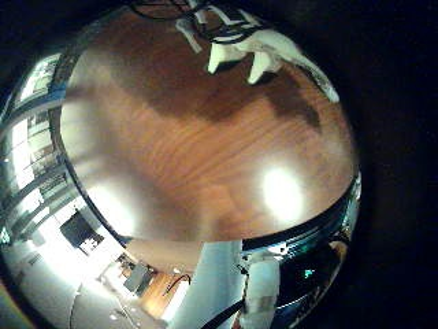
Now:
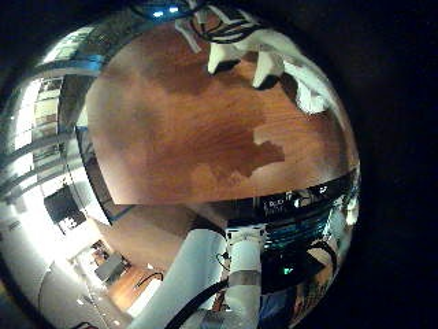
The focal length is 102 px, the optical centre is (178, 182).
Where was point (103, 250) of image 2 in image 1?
[128, 261]
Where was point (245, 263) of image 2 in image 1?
[260, 289]
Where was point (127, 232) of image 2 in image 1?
[147, 242]
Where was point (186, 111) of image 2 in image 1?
[144, 132]
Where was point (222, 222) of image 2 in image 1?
hidden
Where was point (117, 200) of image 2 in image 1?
[119, 231]
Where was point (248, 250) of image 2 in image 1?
[265, 272]
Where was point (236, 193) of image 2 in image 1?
[245, 234]
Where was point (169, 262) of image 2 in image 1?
[193, 267]
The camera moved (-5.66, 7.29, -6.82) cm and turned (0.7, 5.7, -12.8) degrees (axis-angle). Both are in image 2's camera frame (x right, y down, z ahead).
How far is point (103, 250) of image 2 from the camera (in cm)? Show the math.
Same point in image 1: (128, 261)
Lens distortion: too large to triangulate
Estimated depth ≈ 541.7 cm
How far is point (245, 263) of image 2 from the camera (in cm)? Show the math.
Same point in image 1: (260, 289)
Lens distortion: too large to triangulate
Estimated depth ≈ 19.0 cm
